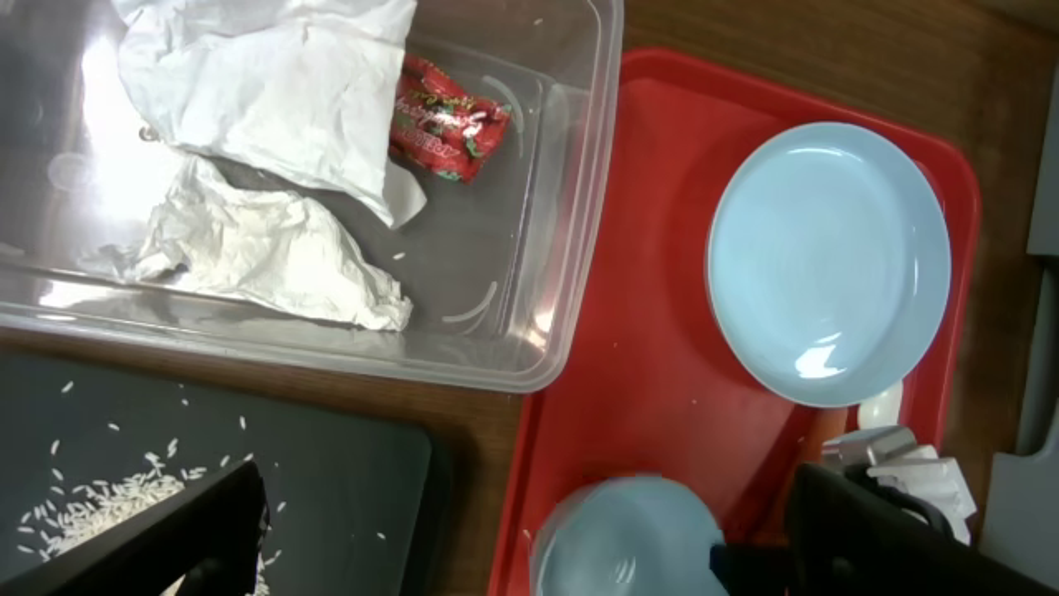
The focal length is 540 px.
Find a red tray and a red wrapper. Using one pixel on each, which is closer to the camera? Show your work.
Red tray: pixel (656, 408), depth ≈ 34.4 cm
Red wrapper: pixel (450, 123), depth ≈ 29.6 cm
Depths: 29.6 < 34.4
Closer to the camera: red wrapper
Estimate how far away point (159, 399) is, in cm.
28.6
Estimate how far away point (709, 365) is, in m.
0.351
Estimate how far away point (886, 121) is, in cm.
36.6
